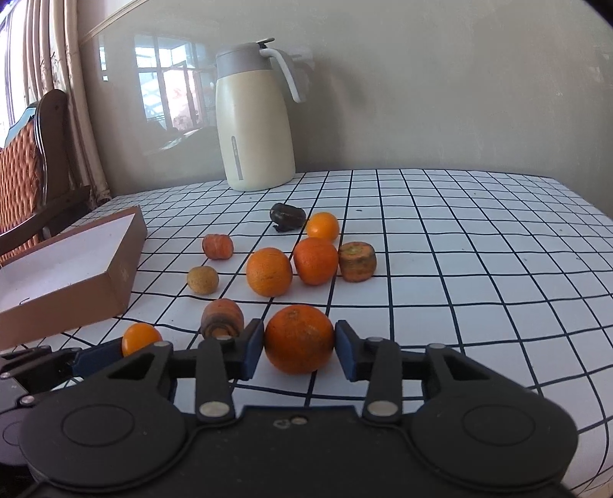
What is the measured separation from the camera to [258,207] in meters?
0.427

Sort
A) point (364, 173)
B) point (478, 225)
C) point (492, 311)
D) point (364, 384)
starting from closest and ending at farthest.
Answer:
1. point (364, 384)
2. point (492, 311)
3. point (478, 225)
4. point (364, 173)

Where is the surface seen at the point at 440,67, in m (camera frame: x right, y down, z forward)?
(0.278, -0.381, 0.417)

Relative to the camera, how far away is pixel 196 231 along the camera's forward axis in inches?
14.94

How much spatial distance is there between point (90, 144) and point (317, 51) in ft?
2.255

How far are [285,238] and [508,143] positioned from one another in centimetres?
52.8

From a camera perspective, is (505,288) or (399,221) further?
(399,221)

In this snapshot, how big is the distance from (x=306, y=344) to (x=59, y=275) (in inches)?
16.43

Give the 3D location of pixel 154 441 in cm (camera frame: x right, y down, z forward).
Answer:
(-2.8, 3.5, 4.2)

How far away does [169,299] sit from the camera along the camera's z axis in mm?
248

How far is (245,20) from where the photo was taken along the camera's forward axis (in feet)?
1.453

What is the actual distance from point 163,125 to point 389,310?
688 mm

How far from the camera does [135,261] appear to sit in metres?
0.308

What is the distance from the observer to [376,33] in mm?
413

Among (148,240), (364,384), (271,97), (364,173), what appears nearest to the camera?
(364,384)

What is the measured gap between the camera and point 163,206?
1.692ft

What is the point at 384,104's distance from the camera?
0.489m

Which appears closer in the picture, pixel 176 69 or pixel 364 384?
pixel 364 384

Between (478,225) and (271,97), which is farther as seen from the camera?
(271,97)

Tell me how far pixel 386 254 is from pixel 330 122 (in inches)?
15.07

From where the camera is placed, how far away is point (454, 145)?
1.614 feet

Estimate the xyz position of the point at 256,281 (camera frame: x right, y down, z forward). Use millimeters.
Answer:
(-34, 16, 220)

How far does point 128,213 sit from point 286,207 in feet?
0.838
